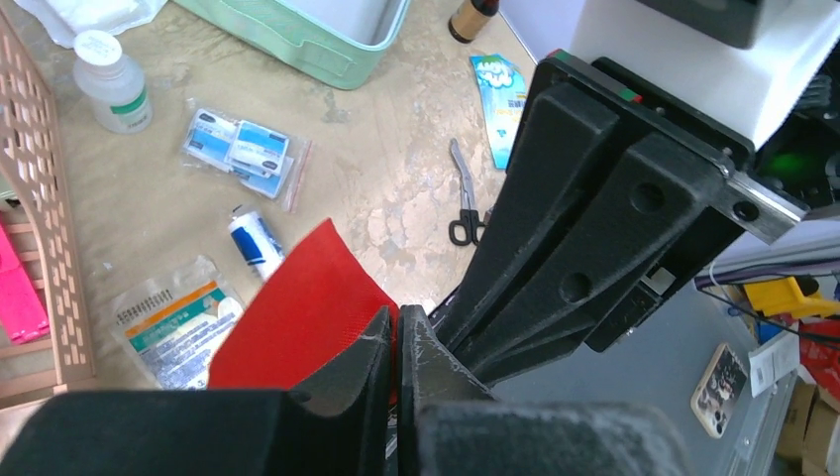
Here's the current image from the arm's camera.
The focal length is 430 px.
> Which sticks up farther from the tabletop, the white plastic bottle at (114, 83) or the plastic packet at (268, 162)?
white plastic bottle
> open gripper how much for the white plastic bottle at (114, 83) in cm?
4.4
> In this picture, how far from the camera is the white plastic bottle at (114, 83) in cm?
32.6
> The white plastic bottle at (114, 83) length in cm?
9.7
